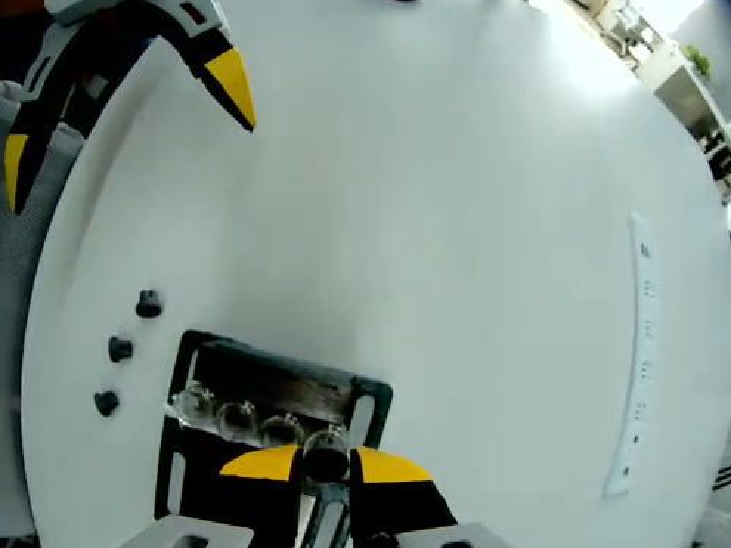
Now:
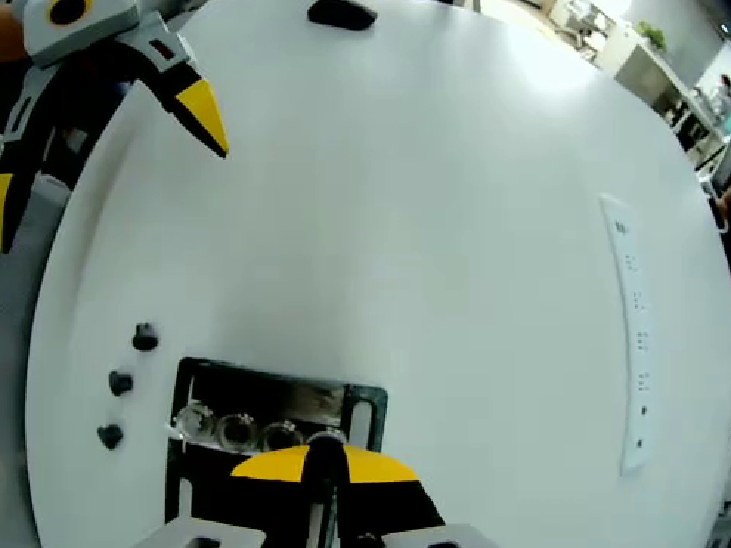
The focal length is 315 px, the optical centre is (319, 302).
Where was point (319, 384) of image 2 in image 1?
[326, 378]
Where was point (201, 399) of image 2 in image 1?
[202, 381]
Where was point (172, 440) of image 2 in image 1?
[168, 418]
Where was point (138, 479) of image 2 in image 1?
[131, 448]
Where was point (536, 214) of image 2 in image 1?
[564, 222]
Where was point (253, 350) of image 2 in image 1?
[259, 329]
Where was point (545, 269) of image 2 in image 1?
[565, 281]
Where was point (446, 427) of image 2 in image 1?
[445, 428]
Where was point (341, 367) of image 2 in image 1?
[348, 357]
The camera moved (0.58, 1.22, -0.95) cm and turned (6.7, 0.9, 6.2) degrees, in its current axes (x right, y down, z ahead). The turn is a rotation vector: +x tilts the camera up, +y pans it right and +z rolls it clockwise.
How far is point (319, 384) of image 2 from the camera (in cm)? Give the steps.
Match in image 1: (326, 378)
Lens distortion: small
Corrected for the turn = (326, 378) rotated by (-6.7, -0.9, -6.2) degrees = (332, 417)
Disparity in y = 417 - 384 = 33 px
Pixels from centre = 417 - 302 = 115 px
Depth = (focal length · move down - pixels from centre · move ahead) / disparity = (315 · 1.22 - 115 · (-0.95)) / 33 = (384.3 - (-109.25)) / 33 = 493.55 / 33 = 15.0 cm
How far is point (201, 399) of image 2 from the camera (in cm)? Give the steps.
Match in image 1: (202, 381)
Lens distortion: too large to triangulate
Depth by eye ≈ 14.9 cm
